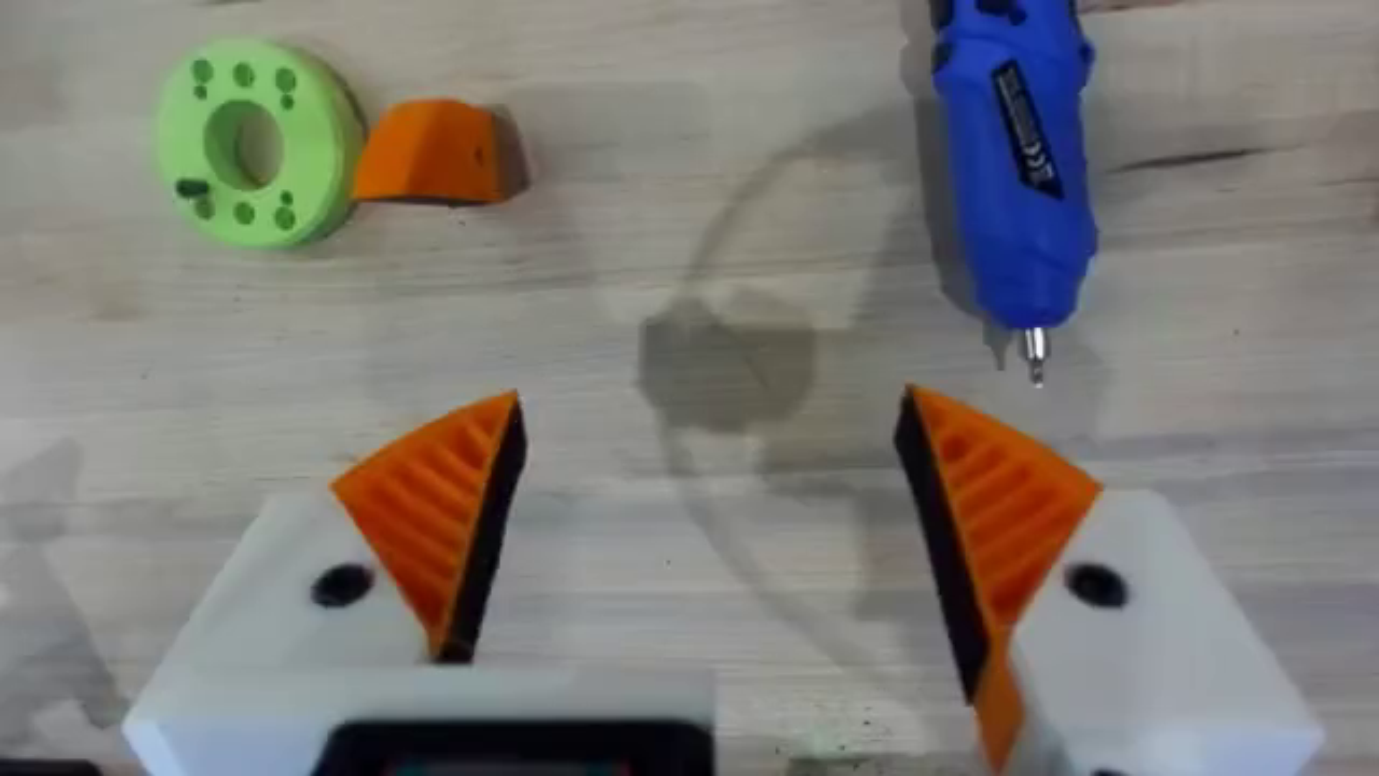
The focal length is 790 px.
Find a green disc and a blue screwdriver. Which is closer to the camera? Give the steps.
Green disc: at (246, 82), depth ~ 33.8 cm
Blue screwdriver: at (1013, 46), depth ~ 27.2 cm
Compare the depths: 27.2 < 33.8
Answer: blue screwdriver
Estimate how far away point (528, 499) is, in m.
0.37
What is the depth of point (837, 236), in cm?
33.1
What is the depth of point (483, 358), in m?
0.36
